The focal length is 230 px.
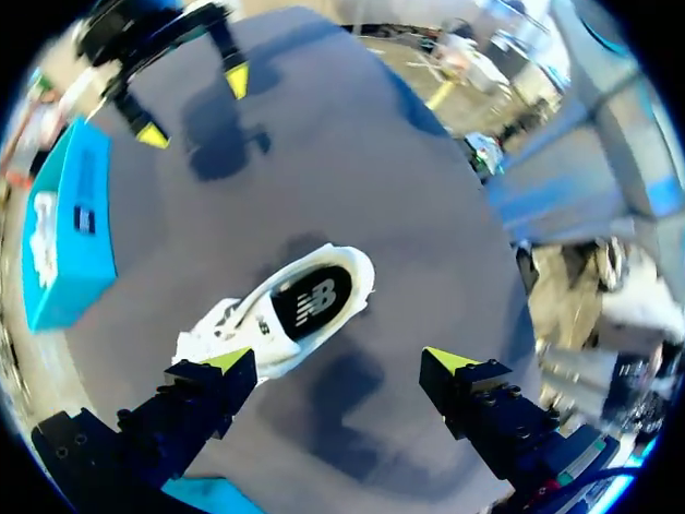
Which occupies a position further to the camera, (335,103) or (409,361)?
(335,103)

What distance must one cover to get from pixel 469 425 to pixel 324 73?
19.91 inches

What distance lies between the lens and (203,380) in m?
0.056

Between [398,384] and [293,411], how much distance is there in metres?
0.153

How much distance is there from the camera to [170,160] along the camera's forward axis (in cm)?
29.0

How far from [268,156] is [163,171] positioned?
0.651 ft

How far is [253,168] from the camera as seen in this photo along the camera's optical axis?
30.2 centimetres

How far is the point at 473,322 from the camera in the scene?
1.007 feet

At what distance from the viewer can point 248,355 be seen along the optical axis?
93 millimetres

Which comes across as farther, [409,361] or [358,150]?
[358,150]

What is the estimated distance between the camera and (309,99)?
12.89 inches

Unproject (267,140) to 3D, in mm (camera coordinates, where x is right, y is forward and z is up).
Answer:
(-114, 310, 181)

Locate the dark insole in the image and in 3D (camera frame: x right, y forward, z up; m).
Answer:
(308,306), at (-0.036, 0.236, -0.051)

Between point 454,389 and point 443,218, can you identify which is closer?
point 454,389

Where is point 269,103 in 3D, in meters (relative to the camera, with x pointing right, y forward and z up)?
(-0.124, 0.320, 0.267)

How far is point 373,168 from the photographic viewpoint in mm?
320

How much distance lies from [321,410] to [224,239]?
10.72 inches

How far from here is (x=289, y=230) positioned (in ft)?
0.971
